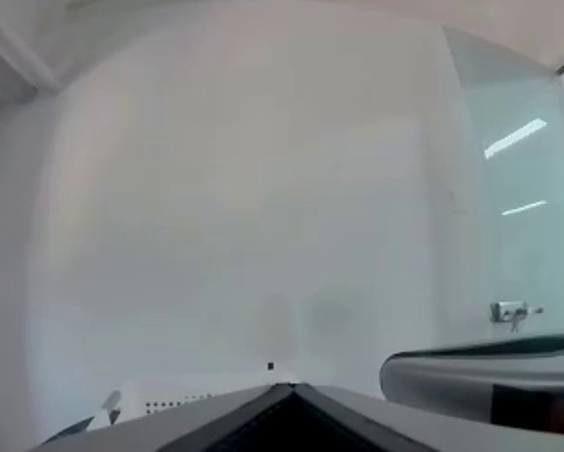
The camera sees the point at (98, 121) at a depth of 41.9 inches.
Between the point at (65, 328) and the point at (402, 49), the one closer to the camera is the point at (65, 328).
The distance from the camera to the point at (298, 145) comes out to 41.4 inches.
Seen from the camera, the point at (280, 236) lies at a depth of 38.8 inches.
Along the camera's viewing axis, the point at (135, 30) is 46.1 inches out.
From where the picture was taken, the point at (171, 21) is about 46.5 inches away.
